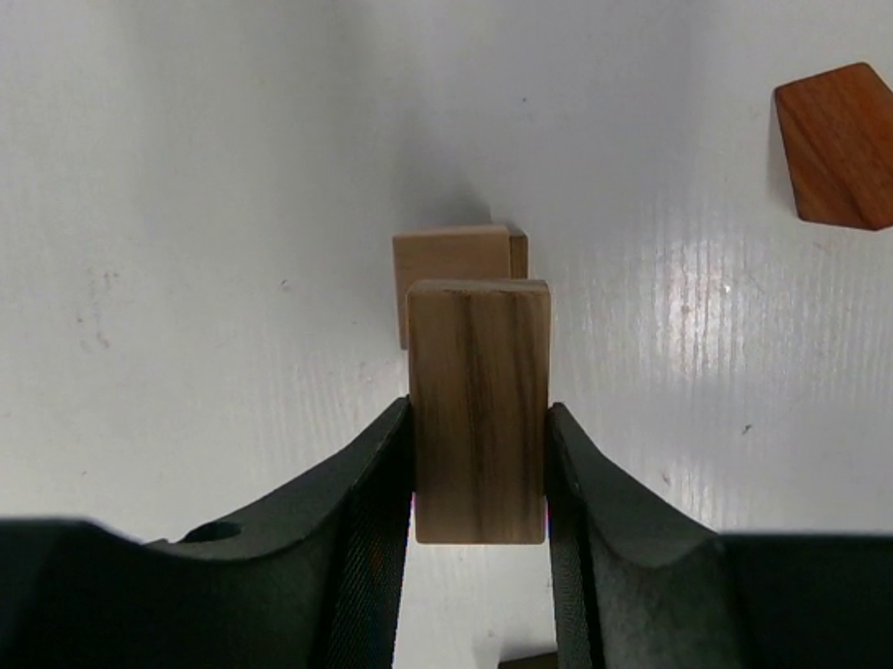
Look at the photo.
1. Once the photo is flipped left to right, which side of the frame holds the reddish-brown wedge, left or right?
Left.
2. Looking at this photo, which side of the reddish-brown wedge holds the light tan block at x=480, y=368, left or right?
Left.
